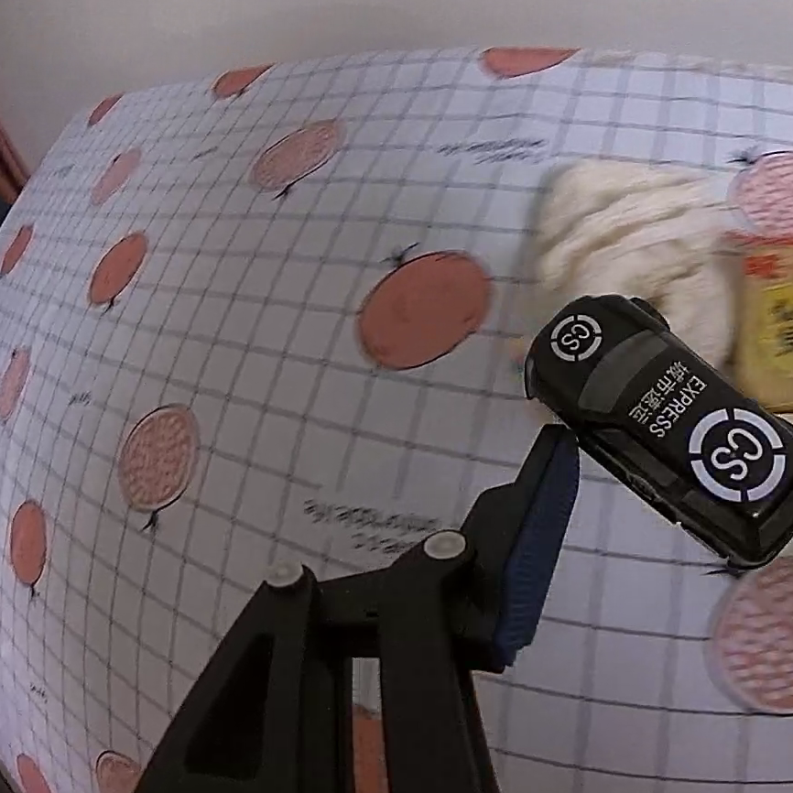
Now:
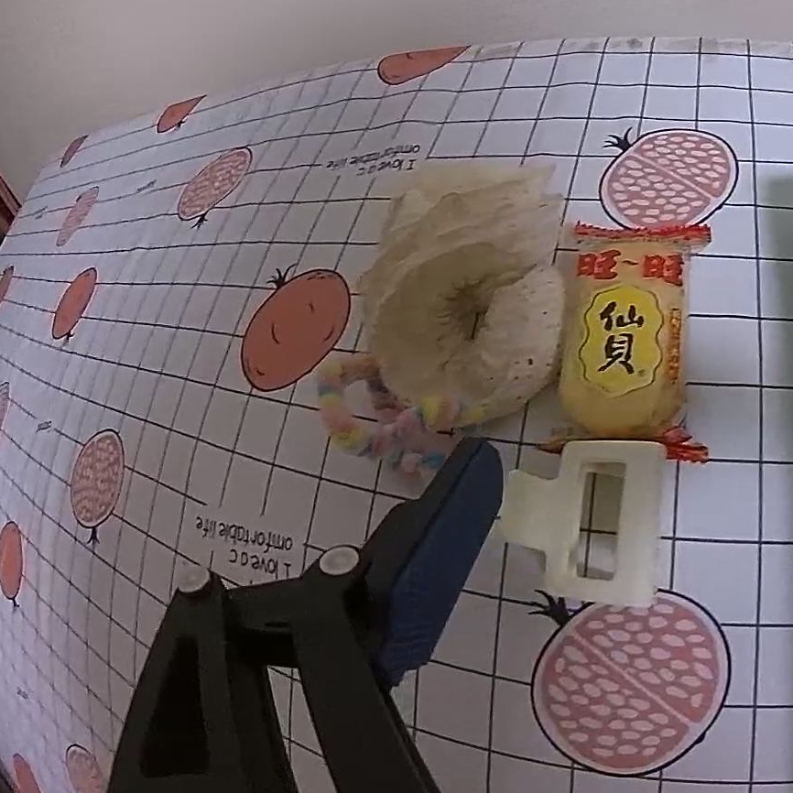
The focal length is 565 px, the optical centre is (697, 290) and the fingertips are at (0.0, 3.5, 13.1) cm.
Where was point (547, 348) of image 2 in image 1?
[723, 335]
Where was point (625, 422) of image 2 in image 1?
out of view
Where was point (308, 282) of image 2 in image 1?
[436, 263]
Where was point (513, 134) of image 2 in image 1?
[638, 139]
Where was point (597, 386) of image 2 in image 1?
[775, 369]
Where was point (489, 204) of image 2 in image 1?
[671, 204]
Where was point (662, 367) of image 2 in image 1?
out of view
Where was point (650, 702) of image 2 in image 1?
out of view
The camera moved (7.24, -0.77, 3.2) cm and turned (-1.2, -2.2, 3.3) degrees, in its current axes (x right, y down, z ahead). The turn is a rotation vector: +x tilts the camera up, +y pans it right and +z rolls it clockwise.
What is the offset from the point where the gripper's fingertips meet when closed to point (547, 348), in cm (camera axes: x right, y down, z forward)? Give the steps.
Match in image 1: (723, 335)
Lens distortion: small
Without the rotation = (723, 335) rotated by (1.2, 2.2, -3.3) degrees = (747, 321)
Shift in x = 747 - 547 = 200 px
Pixels from centre = 747 - 697 = 50 px
Depth = (focal length * move right - pixels from centre * move ahead) / shift = (565 * 7.24 - 50 * 3.2) / 200 = (4090.6 - 160) / 200 = 3930.6 / 200 = 19.7 cm
Right of the camera ≈ -5.4 cm
Down from the camera ≈ 2.1 cm
Offset = (right, down, depth) - fingertips = (-5.4, 2.1, 19.7) - (0.0, 3.5, 13.1) = (-5.4, -1.4, 6.6) cm
Would the fingertips close on that exact spot? no
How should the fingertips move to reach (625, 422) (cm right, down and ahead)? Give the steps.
Match in image 1: out of view, so can't triangulate
Estimated depth ≈ 17.4 cm
Right of the camera = (x - centre x) * depth / focal length = (625 - 697) * 17.4 / 565 = -2.2 cm
Down from the camera = (y - centre y) * depth / focal length = (422 - 290) * 17.4 / 565 = 4.1 cm
Offset = (right, down, depth) - fingertips = (-2.2, 4.1, 17.4) - (0.0, 3.5, 13.1) = (-2.2, 0.6, 4.3) cm
Would the fingertips close on that exact spot? no
